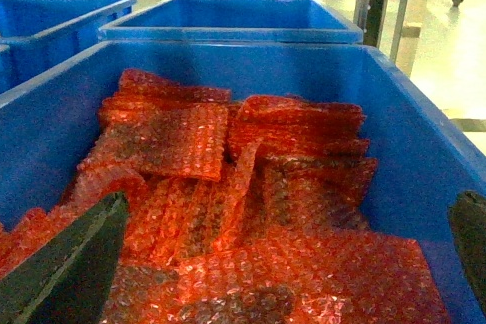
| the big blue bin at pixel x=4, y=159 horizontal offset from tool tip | left: 20 centimeters |
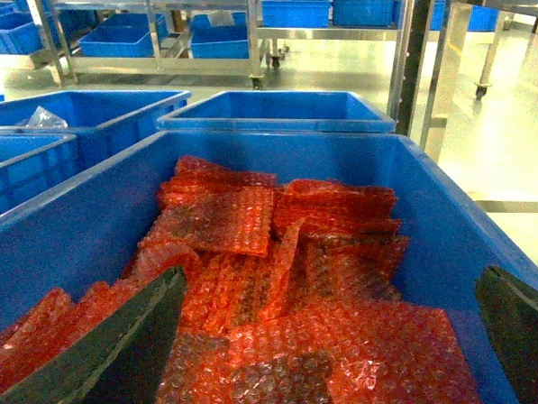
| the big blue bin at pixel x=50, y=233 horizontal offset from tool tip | left: 20 centimeters |
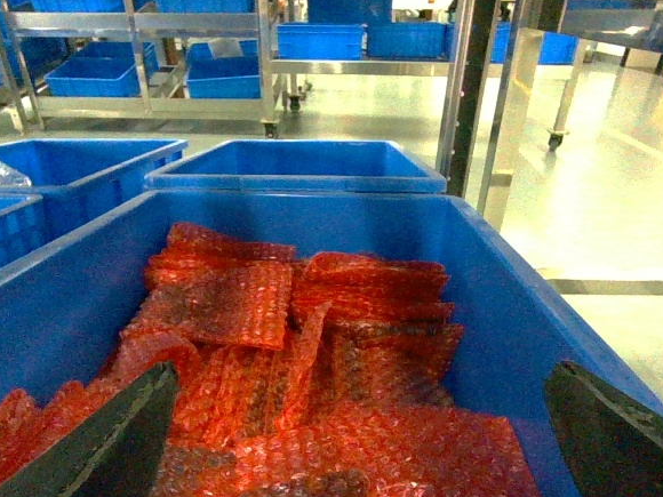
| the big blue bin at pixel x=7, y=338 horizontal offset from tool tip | left: 20 centimeters |
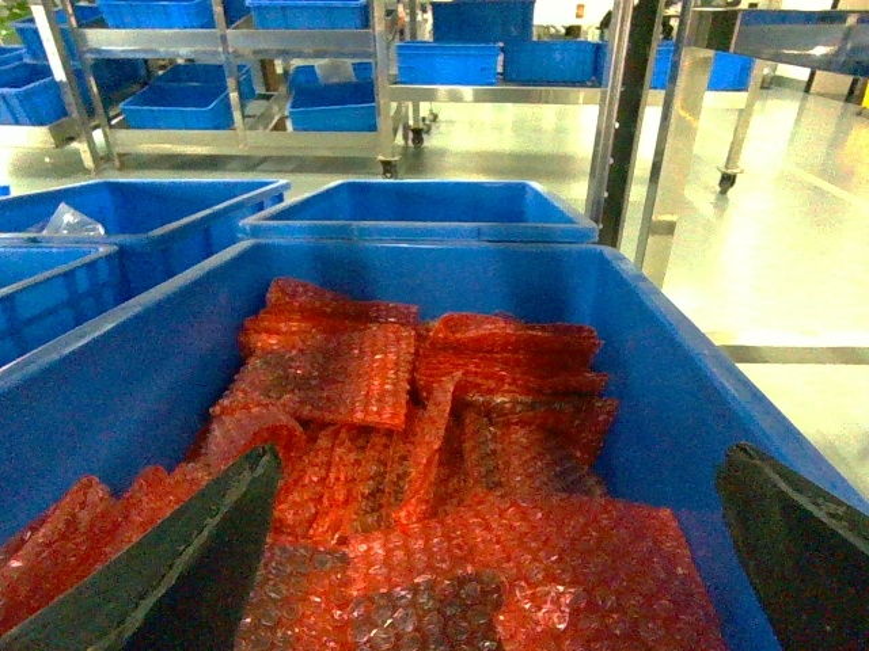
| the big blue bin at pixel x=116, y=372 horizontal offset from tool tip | left: 20 centimeters |
